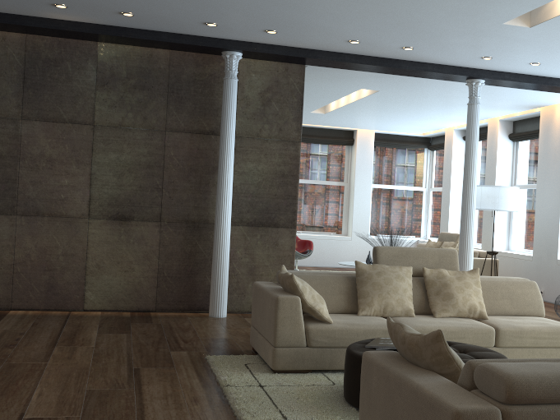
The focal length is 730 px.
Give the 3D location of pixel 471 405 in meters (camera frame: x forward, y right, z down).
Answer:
(2.47, 0.66, 0.67)

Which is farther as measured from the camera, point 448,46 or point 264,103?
point 264,103

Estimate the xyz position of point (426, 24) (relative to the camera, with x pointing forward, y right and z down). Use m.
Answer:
(6.65, 1.35, -1.72)

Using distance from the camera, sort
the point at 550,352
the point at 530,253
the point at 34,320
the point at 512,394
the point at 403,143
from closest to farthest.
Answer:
1. the point at 512,394
2. the point at 550,352
3. the point at 34,320
4. the point at 530,253
5. the point at 403,143

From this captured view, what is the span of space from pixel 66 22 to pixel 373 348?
4826 mm

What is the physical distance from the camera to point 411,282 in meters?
6.09

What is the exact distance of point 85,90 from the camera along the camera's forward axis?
798cm

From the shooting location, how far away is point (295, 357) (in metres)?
5.34

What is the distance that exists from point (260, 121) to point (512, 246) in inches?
249

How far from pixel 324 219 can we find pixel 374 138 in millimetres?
2109

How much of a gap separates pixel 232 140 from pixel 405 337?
5222mm

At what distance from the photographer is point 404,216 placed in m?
16.3

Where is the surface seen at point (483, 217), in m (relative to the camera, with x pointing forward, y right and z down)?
(13.06, 3.72, 0.14)

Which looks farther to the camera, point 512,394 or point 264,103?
point 264,103

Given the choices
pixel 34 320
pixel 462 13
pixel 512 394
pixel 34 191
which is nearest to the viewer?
pixel 512 394

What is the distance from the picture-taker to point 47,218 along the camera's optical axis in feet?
26.0

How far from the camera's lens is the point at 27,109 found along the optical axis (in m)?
7.86

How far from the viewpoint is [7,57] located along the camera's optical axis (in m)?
7.82

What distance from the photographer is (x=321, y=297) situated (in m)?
5.56

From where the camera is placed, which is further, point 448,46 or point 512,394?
point 448,46

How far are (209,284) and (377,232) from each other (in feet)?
27.7

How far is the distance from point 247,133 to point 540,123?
5.46m

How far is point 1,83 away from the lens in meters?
7.80
